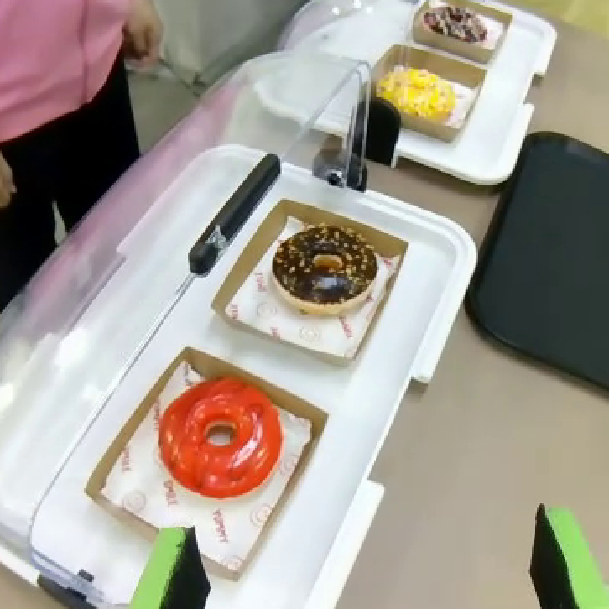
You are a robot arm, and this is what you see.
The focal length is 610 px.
What's the actual width across the red donut seen at column 213, row 470, in centimetres?
8.9
Is the chocolate donut seen at column 326, row 265 more than 20 centimetres wide, edge to edge? (yes/no)
no
Which sits further from the lens, the white display tray seen at column 482, row 155 or the chocolate donut seen at column 326, row 265?
white display tray
Can you tell how far the red donut seen at column 213, row 470 is from the camera, in centimetres?
41.9
